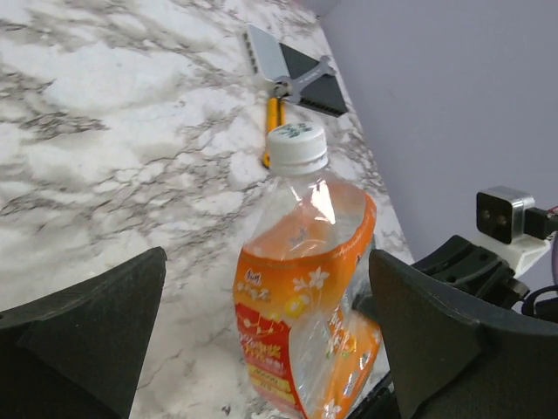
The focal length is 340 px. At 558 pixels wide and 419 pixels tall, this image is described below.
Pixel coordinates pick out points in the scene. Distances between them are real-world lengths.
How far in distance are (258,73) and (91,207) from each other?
0.33 m

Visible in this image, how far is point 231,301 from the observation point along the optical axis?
355 millimetres

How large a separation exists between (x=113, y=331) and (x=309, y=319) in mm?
101

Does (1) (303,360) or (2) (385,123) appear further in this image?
(2) (385,123)

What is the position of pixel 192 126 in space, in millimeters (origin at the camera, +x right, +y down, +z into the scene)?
(-105, -102, 399)

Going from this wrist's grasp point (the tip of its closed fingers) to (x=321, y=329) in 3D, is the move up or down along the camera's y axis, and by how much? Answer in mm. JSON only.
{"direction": "down", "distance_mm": 45}

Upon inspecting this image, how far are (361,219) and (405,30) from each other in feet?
2.23

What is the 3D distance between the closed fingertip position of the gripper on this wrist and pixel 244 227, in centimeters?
25.7

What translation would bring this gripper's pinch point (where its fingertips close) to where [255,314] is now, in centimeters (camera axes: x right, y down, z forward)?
(-0.7, 3.4, 2.9)

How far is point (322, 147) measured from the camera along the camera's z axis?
0.18 meters

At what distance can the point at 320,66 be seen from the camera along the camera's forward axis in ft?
2.05

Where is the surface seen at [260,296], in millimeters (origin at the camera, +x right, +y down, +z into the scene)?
(-11, 42, 176)

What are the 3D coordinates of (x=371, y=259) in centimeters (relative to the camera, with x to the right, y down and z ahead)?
(3.8, 1.9, 14.4)

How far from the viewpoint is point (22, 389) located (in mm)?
68

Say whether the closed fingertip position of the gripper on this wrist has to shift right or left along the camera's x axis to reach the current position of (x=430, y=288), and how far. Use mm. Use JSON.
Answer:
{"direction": "right", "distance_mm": 50}

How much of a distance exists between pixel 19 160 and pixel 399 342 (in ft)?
0.97

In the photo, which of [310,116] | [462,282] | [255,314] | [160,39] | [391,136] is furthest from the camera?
[391,136]

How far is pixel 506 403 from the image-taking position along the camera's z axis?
0.208ft

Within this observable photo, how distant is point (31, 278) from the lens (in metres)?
0.24

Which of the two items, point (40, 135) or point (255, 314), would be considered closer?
point (255, 314)

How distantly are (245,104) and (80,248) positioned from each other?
0.990 ft

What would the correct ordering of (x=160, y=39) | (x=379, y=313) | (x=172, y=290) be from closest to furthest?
1. (x=379, y=313)
2. (x=172, y=290)
3. (x=160, y=39)

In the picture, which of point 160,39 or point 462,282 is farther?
point 160,39

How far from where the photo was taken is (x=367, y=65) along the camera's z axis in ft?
2.52

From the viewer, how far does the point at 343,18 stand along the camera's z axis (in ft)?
2.61

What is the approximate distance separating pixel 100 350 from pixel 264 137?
0.42 meters

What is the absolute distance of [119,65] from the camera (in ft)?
1.17
